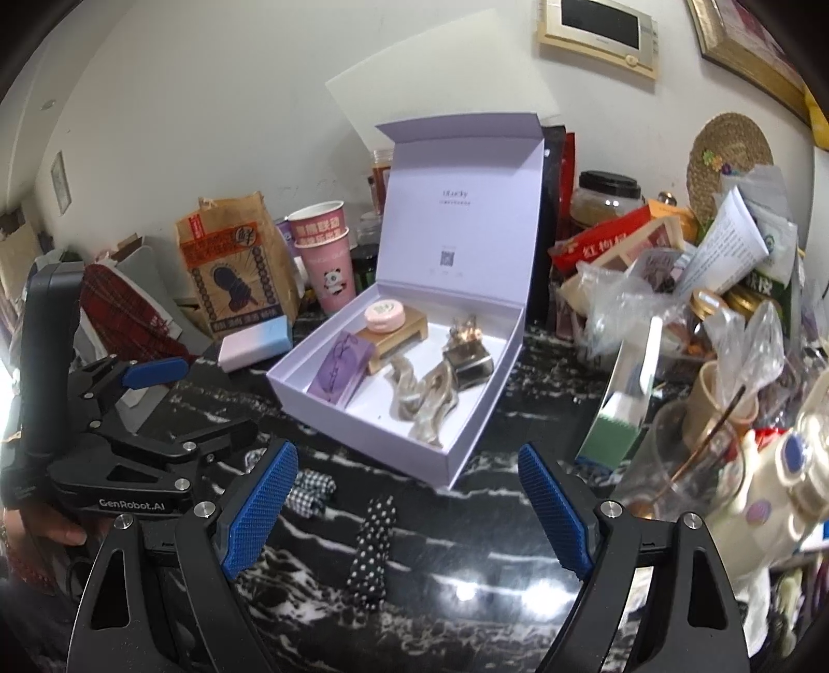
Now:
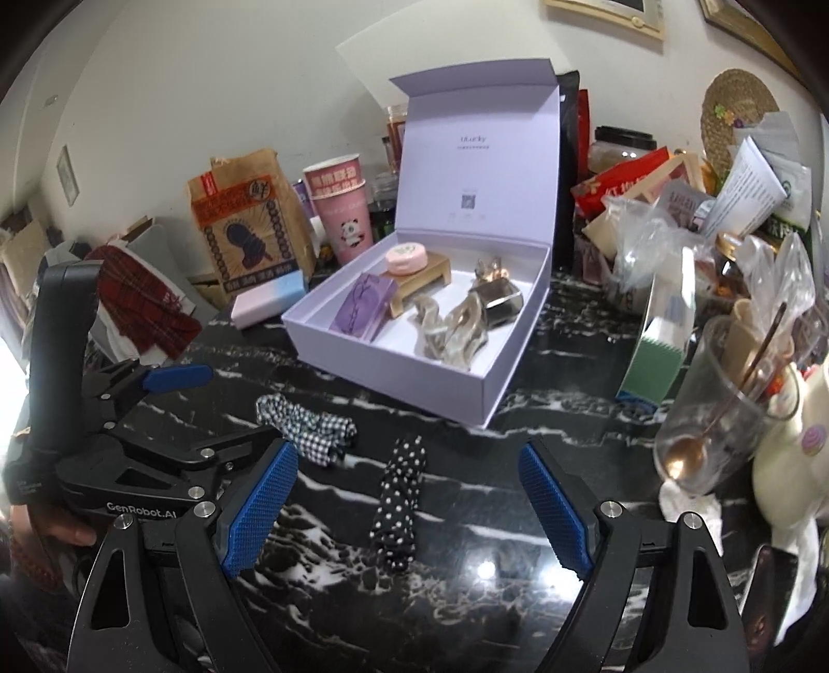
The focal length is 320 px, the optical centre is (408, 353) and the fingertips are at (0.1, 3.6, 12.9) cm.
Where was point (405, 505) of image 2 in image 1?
[377, 558]
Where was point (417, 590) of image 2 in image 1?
[388, 626]
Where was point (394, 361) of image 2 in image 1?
[369, 429]
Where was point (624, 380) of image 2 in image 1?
[582, 446]
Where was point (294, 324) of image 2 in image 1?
[277, 382]
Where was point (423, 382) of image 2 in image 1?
[395, 448]
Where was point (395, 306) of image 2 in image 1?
[373, 363]
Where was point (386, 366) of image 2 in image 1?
[362, 432]
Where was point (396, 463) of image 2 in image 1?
[370, 521]
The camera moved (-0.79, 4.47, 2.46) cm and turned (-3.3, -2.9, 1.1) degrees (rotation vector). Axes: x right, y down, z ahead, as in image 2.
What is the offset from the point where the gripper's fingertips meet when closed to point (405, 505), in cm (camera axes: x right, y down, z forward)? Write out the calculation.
Match in image 1: (377, 558)
Lens distortion: too large to triangulate
Depth: about 18.9 cm
Right of the camera: about -0.2 cm
Down from the camera: about 9.8 cm
Offset = (right, down, depth) - fingertips = (-0.2, 9.8, 18.9) - (0.1, 3.6, 12.9) = (-0.3, 6.2, 6.0) cm
Between the fingers? no
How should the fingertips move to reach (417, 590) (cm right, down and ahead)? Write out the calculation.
Match in image 1: (388, 626)
Lens distortion: too large to triangulate
Depth: about 16.0 cm
Right of the camera: about 0.6 cm
Down from the camera: about 14.9 cm
Offset = (right, down, depth) - fingertips = (0.6, 14.9, 16.0) - (0.1, 3.6, 12.9) = (0.5, 11.3, 3.1) cm
Between the fingers? no
